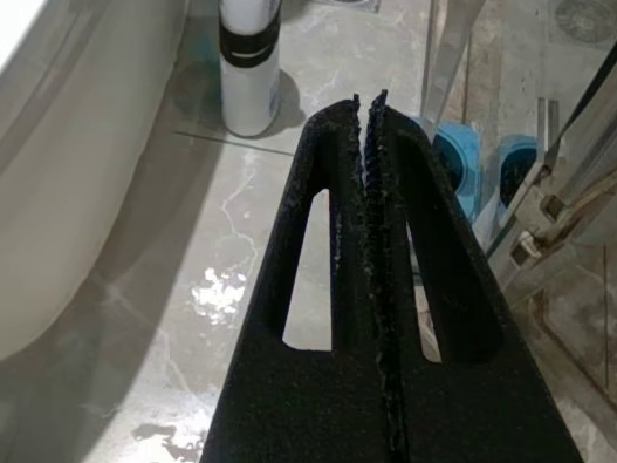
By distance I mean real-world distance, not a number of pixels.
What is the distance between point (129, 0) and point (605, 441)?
59.7 cm

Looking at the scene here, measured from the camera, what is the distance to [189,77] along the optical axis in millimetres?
892

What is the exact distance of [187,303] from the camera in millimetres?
769

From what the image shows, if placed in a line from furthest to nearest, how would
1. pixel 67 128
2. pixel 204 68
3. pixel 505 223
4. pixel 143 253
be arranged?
pixel 204 68 → pixel 143 253 → pixel 67 128 → pixel 505 223

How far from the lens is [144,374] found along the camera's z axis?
735 millimetres

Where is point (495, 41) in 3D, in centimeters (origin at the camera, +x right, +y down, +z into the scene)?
(22.4, -22.7, 89.0)

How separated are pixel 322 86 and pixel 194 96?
6.05 inches

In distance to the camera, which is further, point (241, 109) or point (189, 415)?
point (241, 109)

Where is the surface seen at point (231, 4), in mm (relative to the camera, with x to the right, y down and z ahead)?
(-71, -209, 674)

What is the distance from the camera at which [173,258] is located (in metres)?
0.789

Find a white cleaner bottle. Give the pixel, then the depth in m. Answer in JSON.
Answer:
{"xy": [249, 42], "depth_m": 0.712}

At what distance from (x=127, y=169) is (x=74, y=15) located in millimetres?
345

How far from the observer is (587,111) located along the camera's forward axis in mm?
395

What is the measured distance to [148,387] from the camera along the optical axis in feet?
2.395

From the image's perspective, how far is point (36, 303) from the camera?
27.68 inches

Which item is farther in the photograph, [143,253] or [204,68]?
[204,68]

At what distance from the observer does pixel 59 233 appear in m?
0.694

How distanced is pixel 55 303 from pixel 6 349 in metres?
0.061
